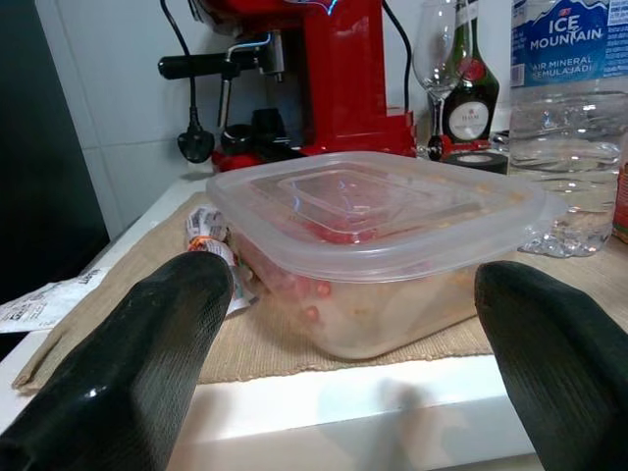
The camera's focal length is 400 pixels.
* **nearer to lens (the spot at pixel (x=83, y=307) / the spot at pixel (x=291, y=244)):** the spot at pixel (x=291, y=244)
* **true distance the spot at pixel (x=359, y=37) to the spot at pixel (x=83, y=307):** 37.8 cm
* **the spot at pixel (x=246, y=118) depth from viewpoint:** 59.2 cm
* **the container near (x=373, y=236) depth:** 15.0 cm
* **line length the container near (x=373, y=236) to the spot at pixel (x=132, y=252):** 21.2 cm
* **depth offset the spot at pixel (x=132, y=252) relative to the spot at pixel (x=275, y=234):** 13.7 cm
